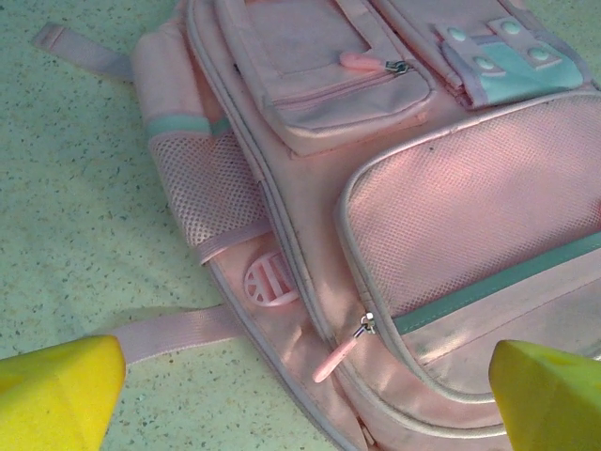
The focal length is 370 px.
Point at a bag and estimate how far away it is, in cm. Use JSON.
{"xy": [378, 166], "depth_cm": 20.1}
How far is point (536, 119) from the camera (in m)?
0.237
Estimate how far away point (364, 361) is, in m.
0.198
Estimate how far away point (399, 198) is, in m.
0.202
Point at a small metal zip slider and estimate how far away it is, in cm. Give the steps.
Pixel: (324, 370)
Opposite edges: (313, 379), (373, 320)
Size in pixels = √((373 − 313)² + (379 − 320)²) = 84 px
Real size ≈ 4.4 cm
Distance = focal length × real size / size in pixels = 370 × 4.4 / 84 = 19.4 cm
